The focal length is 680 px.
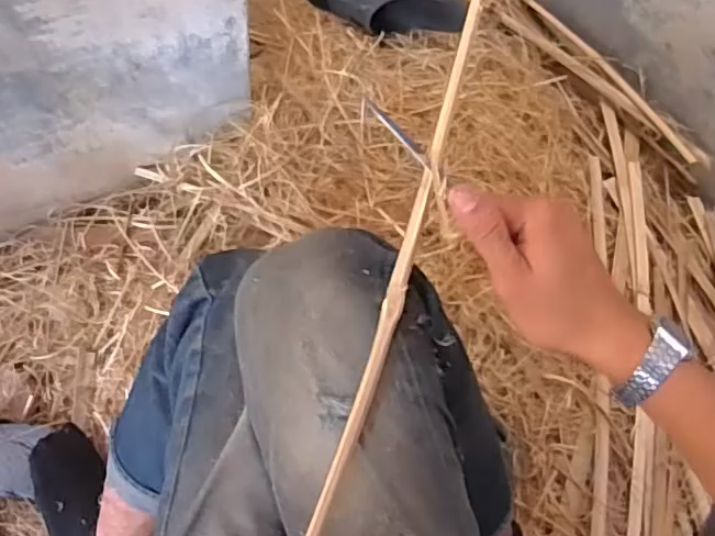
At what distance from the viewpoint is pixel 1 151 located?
0.785 m

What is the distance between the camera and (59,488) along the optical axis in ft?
2.453

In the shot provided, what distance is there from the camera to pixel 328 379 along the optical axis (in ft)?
1.295

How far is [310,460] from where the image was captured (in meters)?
0.398

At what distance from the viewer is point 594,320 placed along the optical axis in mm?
373

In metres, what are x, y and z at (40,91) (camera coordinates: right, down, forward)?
(-0.383, -0.214, 0.741)

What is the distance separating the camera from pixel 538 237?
0.386 m

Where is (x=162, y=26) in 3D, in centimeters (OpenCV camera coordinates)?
(-22.9, -28.7, 74.7)

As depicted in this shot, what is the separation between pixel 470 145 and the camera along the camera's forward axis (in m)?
1.025

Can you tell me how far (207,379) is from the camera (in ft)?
1.646

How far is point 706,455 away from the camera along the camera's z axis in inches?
13.73

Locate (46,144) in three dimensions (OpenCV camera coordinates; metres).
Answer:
(-0.408, -0.161, 0.818)
